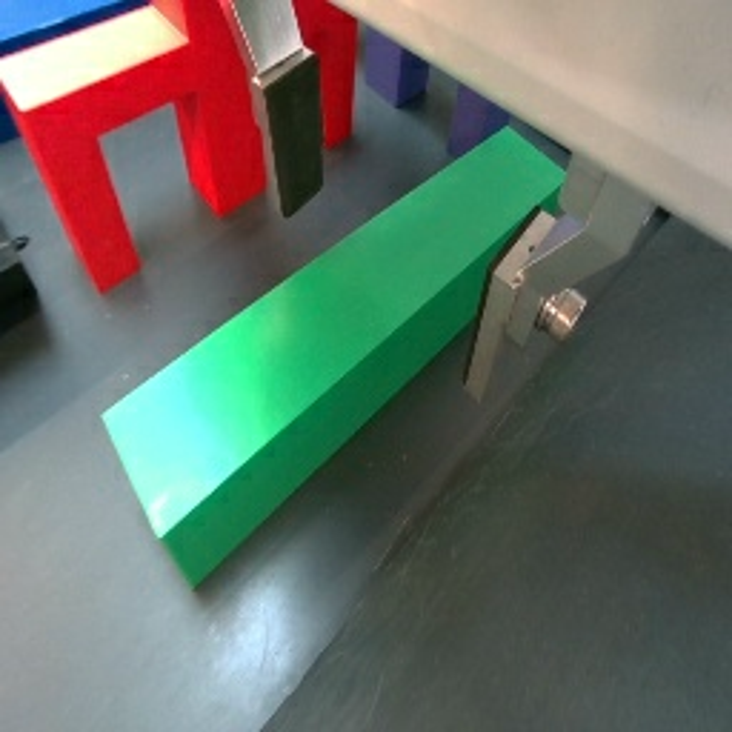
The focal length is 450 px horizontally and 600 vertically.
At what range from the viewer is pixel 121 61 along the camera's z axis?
0.543ft

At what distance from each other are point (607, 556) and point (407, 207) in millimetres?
121

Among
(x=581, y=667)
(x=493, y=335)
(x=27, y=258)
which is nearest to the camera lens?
(x=581, y=667)

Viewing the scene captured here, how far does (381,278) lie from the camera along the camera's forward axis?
6.53 inches

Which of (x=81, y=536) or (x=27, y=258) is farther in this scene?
(x=27, y=258)

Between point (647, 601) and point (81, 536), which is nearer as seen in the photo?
point (647, 601)

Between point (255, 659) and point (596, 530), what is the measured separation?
0.344ft

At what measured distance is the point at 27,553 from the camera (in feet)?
0.49

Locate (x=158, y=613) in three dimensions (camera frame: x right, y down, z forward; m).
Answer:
(-0.065, 0.061, 0.144)

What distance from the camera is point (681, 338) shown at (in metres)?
0.16

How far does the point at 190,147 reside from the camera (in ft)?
0.72

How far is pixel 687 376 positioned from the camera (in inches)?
5.60

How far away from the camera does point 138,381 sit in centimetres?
18.2

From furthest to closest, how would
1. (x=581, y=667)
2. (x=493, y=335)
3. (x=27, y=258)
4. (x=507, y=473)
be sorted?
(x=27, y=258)
(x=507, y=473)
(x=493, y=335)
(x=581, y=667)

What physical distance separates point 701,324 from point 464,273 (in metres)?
0.08

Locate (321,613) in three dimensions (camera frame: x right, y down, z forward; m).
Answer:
(-0.012, 0.062, 0.148)

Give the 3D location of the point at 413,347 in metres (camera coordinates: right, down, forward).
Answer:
(0.022, -0.005, 0.175)

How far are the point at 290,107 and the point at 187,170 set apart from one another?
118mm

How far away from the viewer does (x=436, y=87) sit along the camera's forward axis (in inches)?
11.88

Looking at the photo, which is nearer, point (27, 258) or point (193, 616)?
point (193, 616)

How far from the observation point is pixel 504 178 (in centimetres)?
19.9

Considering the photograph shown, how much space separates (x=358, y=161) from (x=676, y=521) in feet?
0.68

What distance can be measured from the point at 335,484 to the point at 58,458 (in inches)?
4.09
